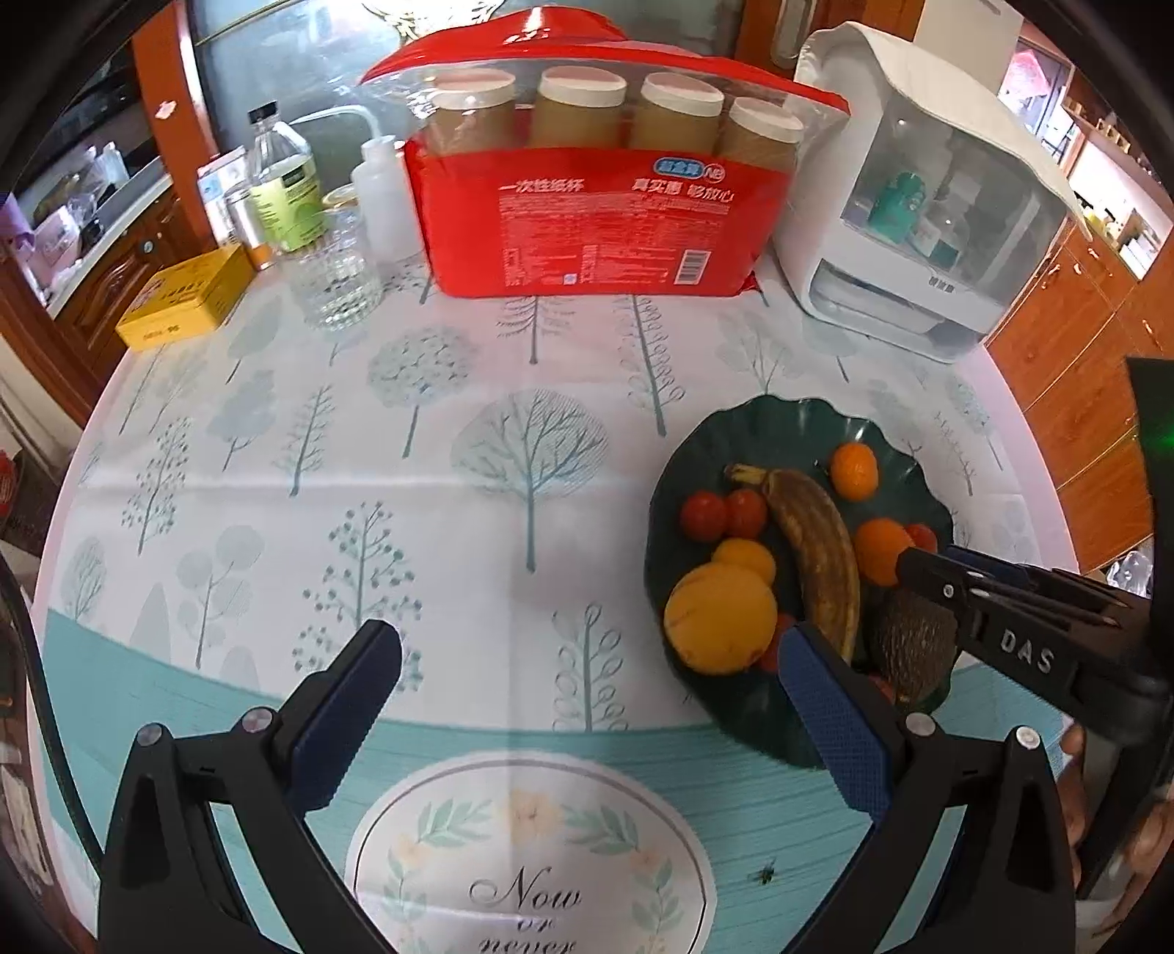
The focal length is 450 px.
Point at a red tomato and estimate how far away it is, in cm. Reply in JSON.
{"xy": [703, 514], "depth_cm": 24.2}
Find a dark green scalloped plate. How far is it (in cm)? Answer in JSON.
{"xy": [764, 432], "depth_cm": 28.3}
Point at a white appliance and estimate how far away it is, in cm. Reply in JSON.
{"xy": [870, 260], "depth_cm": 28.1}
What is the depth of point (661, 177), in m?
0.248
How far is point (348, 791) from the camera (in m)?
0.184
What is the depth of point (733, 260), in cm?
32.8
